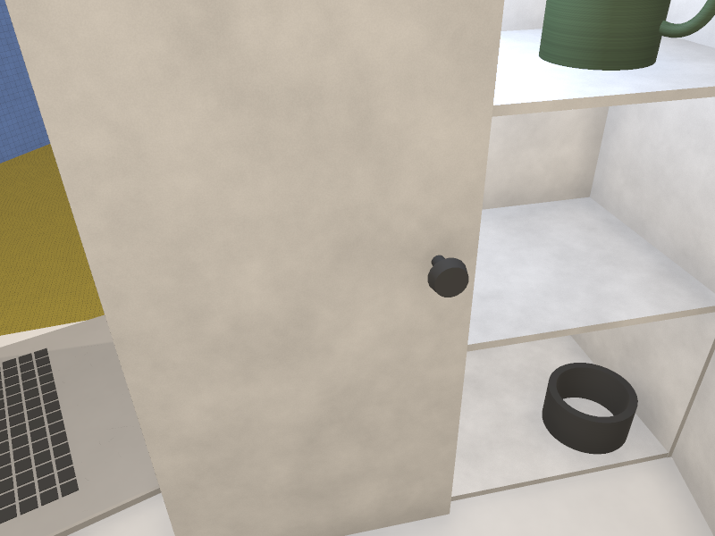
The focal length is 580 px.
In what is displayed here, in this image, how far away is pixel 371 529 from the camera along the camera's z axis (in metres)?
0.554

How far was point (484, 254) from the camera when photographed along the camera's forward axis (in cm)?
59.4

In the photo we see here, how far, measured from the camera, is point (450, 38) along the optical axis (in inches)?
12.80

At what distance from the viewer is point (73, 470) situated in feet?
1.998

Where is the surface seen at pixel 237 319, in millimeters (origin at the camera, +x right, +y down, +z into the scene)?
(-82, 35, 394)

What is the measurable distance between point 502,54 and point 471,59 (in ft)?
0.580

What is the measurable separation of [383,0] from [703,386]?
483 millimetres

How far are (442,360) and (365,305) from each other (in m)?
0.089

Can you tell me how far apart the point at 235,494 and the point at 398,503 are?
15.4 centimetres

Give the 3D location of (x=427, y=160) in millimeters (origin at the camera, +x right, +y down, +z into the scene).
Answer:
(44, -68, 362)

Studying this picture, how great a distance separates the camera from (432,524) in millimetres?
562

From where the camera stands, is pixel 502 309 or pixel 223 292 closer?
pixel 223 292

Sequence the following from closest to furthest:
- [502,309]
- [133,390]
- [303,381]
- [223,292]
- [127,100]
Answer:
[127,100] < [223,292] < [133,390] < [303,381] < [502,309]

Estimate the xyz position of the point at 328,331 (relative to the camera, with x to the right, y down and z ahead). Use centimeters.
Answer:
(-2.1, 4.6, 41.7)

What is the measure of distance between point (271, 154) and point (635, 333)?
1.638 feet

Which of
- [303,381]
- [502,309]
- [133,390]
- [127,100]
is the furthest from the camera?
[502,309]

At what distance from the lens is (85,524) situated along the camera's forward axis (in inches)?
22.18

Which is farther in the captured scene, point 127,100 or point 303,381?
point 303,381

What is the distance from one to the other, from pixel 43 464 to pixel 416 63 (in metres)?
0.573

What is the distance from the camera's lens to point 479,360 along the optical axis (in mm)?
750

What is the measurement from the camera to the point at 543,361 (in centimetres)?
74.6

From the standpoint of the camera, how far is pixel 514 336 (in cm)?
48.2
